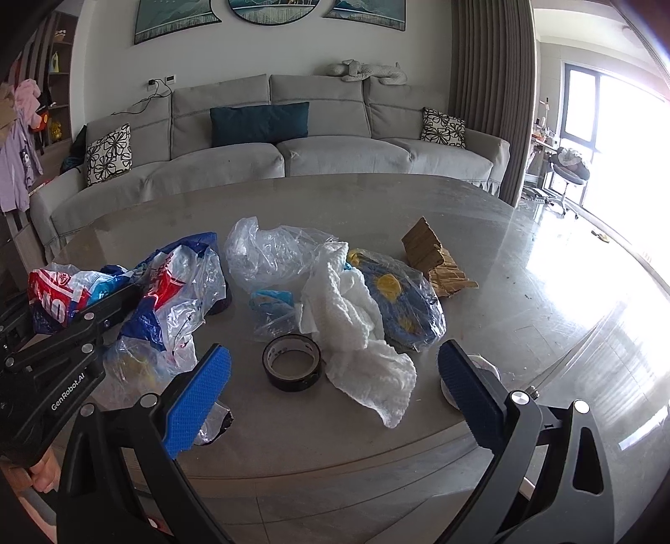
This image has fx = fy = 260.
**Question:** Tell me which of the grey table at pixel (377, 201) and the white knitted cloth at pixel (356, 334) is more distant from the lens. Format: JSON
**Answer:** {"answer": "grey table"}

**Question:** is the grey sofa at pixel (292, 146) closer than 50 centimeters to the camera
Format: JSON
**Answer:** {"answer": false}

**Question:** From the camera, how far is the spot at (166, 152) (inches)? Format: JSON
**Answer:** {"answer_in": 51.1}

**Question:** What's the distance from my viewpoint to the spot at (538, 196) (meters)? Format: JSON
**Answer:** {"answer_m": 2.211}

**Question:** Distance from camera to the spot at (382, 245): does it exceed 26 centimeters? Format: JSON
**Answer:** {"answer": true}

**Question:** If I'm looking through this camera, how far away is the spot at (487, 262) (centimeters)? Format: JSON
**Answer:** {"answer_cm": 35.6}

